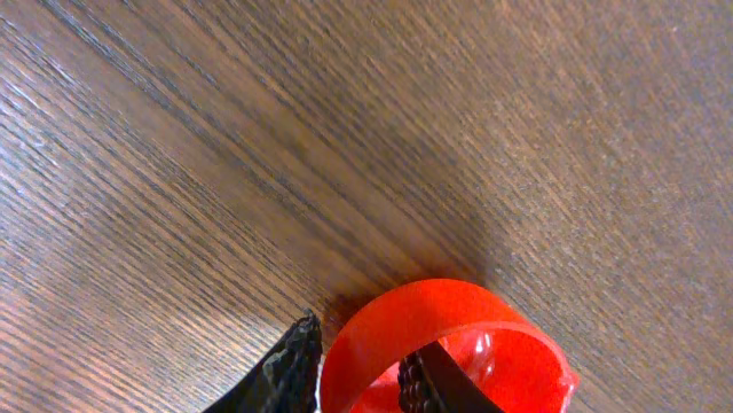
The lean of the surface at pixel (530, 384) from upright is 25°.
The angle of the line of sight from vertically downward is 16°.
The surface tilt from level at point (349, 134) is 0°.
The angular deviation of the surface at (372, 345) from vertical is 9°.
